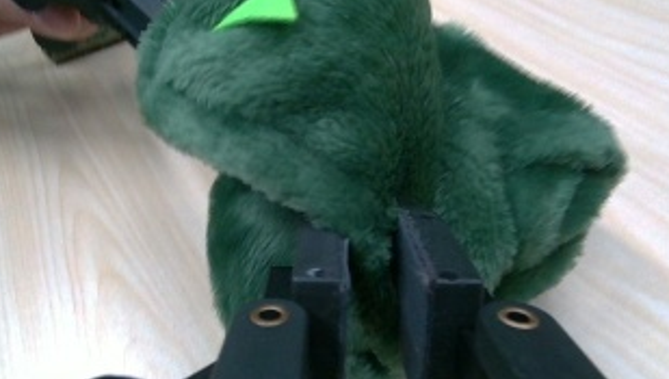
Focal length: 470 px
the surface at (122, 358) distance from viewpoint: 166 mm
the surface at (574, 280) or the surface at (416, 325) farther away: The surface at (574, 280)
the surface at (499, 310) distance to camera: 70 mm
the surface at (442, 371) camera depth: 74 mm
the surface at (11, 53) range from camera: 335 mm
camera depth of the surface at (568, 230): 122 mm
